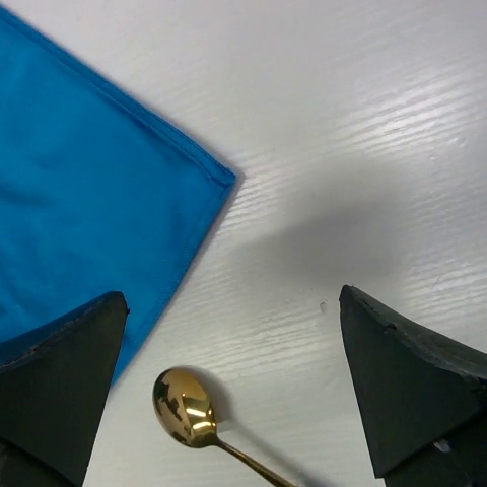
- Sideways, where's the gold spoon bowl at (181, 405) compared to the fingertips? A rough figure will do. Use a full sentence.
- In the left-right direction, the gold spoon bowl at (181, 405) is displaced from the claw by 31 millimeters to the left.
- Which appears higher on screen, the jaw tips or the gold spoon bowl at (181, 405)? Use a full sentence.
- In the photo, the jaw tips appear higher than the gold spoon bowl at (181, 405).
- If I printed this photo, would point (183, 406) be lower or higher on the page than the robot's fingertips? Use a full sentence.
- Point (183, 406) is lower in the photo.
